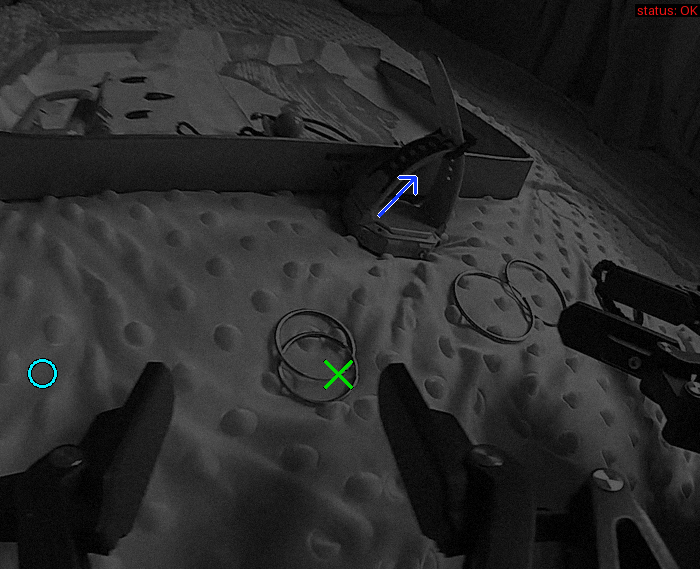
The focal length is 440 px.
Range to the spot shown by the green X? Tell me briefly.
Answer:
It's 15.3 centimeters away.
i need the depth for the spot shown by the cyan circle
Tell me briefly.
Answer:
Depth: 10.7 centimeters.
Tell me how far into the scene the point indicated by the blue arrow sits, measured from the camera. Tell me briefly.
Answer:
Its depth is about 24.3 centimeters.
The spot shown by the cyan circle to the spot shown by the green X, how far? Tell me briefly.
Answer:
Approximately 10.0 centimeters.
